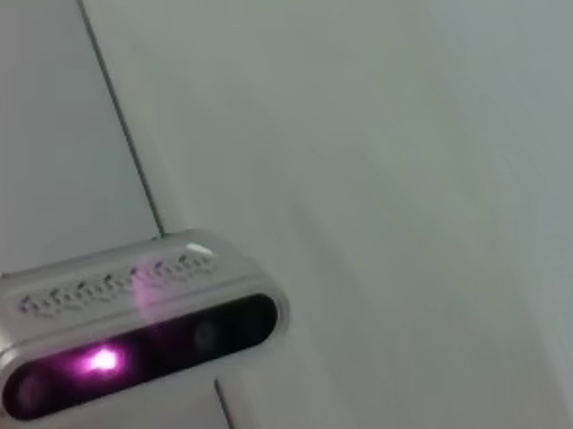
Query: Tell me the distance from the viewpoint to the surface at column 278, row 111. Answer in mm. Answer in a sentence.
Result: The distance between the lens and the surface at column 278, row 111 is 1136 mm.
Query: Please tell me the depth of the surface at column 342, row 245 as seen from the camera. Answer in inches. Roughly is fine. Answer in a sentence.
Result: The surface at column 342, row 245 is at a depth of 44 in.
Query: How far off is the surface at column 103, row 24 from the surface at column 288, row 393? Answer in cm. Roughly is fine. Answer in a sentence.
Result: distance from the surface at column 288, row 393 to the surface at column 103, row 24 is roughly 52 cm
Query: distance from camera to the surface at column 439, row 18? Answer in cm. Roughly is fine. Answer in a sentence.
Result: The surface at column 439, row 18 appears at a camera distance of 82 cm.
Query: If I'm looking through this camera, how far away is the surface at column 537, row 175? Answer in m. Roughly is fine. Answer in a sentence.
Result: The camera sees the surface at column 537, row 175 at a depth of 0.77 m.
